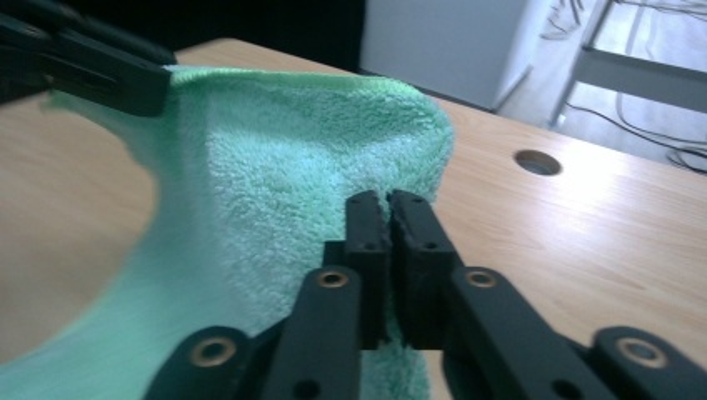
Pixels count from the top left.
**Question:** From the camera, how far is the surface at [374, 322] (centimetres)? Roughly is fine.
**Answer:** 8 centimetres

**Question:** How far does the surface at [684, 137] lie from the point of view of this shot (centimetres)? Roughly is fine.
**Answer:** 172 centimetres

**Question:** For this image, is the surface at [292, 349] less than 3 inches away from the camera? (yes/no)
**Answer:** yes

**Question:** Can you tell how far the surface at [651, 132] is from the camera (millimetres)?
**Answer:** 1747 millimetres

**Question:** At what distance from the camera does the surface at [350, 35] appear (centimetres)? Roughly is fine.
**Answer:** 173 centimetres

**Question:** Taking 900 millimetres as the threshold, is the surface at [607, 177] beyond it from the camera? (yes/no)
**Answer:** no

